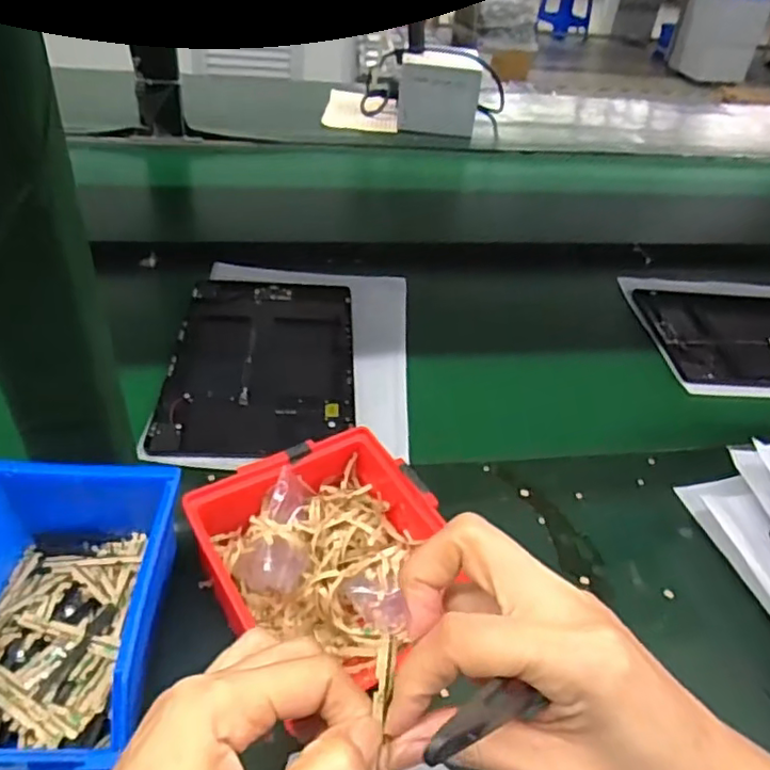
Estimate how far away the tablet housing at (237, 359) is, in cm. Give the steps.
Endpoints: (150, 422), (355, 422)
True span ≈ 18.1 cm
Span in the image = 355 − 150 = 205 px
Focal length ≈ 640 px
Depth = focal length × true span / span in the image = 640 × 18.1 / 205 = 56.5 cm
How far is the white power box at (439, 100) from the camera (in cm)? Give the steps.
Endpoints: (440, 52), (440, 136)
True span ≈ 13.4 cm
Span in the image = 136 − 52 = 84 px
Depth = focal length × true span / span in the image = 640 × 13.4 / 84 = 102.1 cm
